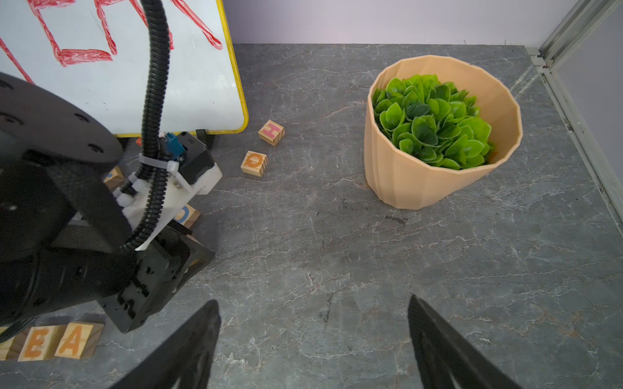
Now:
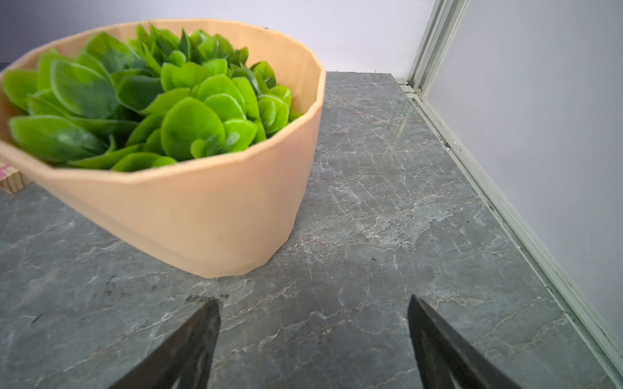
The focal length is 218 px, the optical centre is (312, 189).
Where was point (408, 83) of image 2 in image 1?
[540, 53]
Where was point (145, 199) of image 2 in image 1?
[450, 177]
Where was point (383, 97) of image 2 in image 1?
[515, 77]
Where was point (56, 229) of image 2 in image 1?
[304, 170]
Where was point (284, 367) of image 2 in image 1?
[443, 257]
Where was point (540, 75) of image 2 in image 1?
out of view
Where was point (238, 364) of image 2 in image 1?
[419, 251]
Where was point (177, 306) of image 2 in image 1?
[381, 219]
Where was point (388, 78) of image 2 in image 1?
[520, 52]
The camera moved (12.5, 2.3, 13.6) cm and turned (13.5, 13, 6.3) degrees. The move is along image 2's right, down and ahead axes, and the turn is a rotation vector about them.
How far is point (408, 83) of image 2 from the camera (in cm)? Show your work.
Same point in image 1: (540, 53)
Lens distortion: small, but non-square pixels can throw off triangulation
Estimated depth ≈ 44.8 cm
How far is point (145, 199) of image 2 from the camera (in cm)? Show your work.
Same point in image 1: (450, 177)
Lens distortion: small
Without the rotation = (450, 177) rotated by (-13.5, -13, -6.3) degrees = (390, 216)
Disparity in x = 390 - 145 = 245 px
Pixels from centre = 390 - 312 = 78 px
Depth = (focal length · move right - pixels from centre · move ahead) / disparity = (218 · 12.5 - 78 · 13.6) / 245 = (2725 - 1060.8) / 245 = 1664.2 / 245 = 6.8 cm
